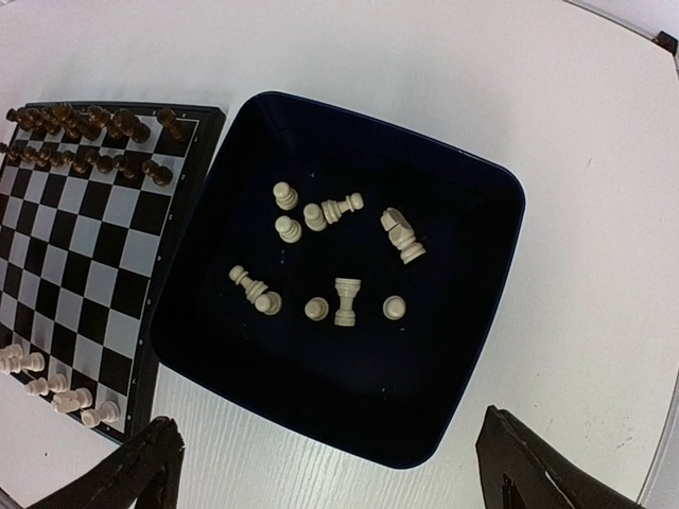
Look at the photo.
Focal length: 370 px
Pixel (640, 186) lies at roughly 23.5 centimeters from the camera.
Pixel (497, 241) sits 21.1 centimeters from the camera.
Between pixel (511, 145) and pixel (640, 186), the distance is 13.2 centimeters.
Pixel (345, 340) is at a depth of 24.2 centimeters.
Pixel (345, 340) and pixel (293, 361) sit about 3.9 centimeters from each other.
